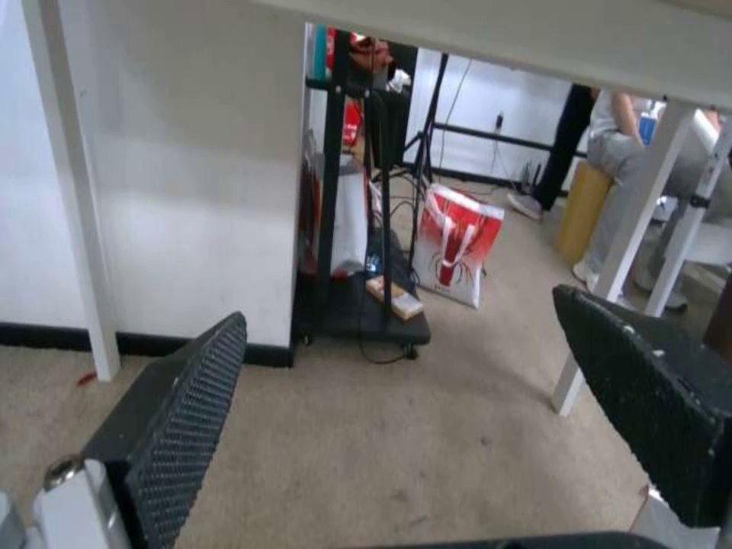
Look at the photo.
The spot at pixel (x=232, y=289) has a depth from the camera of 0.928 meters.
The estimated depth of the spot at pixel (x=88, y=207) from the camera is 0.751 meters.
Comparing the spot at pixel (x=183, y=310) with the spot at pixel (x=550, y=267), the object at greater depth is the spot at pixel (x=550, y=267).
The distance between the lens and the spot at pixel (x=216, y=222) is 0.862 meters.
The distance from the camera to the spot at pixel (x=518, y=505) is 0.827 meters.
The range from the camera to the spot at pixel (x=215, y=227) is 0.867 meters.
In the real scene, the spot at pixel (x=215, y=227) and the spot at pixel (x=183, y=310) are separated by 0.198 meters, point to point.
